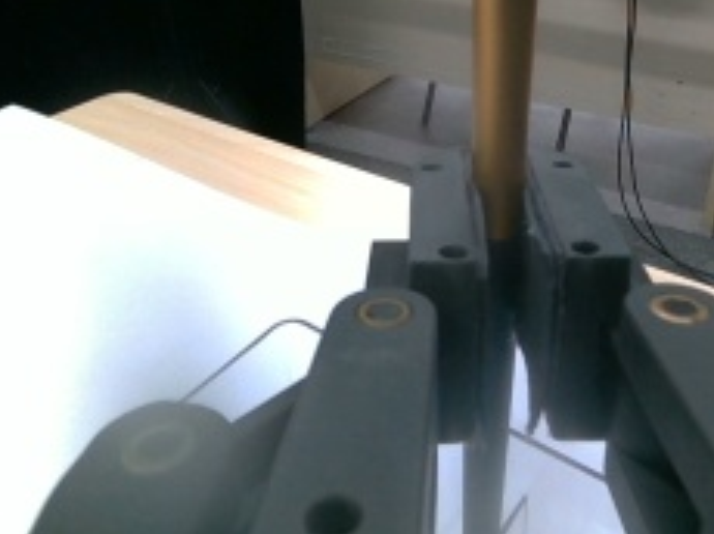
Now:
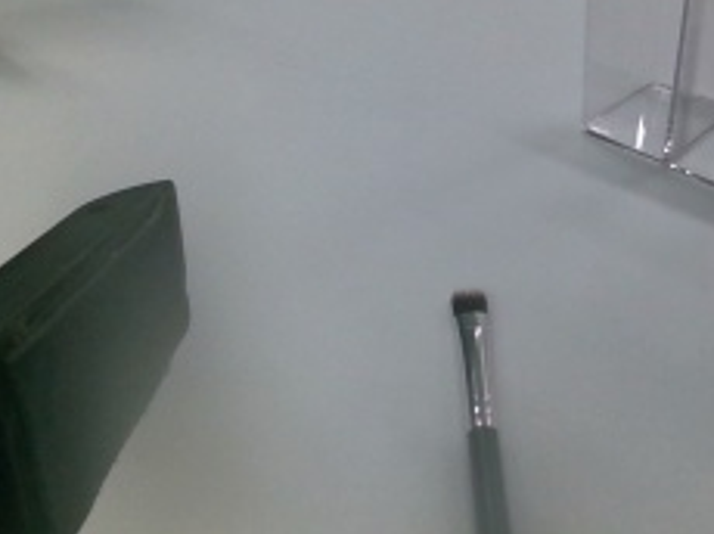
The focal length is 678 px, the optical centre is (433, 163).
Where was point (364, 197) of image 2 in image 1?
out of view
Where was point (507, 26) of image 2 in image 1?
[180, 391]
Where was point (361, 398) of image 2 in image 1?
out of view
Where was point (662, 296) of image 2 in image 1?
out of view
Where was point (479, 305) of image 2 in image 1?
out of view
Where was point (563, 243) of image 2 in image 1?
out of view
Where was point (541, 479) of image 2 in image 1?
out of view
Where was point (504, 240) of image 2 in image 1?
out of view
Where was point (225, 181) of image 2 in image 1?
out of view
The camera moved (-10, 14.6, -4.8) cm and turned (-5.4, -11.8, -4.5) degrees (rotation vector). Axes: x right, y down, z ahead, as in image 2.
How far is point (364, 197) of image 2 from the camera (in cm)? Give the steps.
Same point in image 1: out of view, so can't triangulate
Estimated depth ≈ 26.1 cm
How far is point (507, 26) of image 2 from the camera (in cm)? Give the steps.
Same point in image 1: (180, 391)
Lens distortion: small
Corrected for the turn = (180, 391) rotated by (5.4, 11.8, 4.5) degrees = (321, 298)
Parallax in y = 298 - 26 = 272 px
Pixels from centre = 298 - 163 = 135 px
Depth = (focal length × move down - pixels from centre × move ahead) / parallax = (678 × 14.6 - 135 × (-4.8)) / 272 = (9898.8 - (-648)) / 272 = 10546.8 / 272 = 38.8 cm
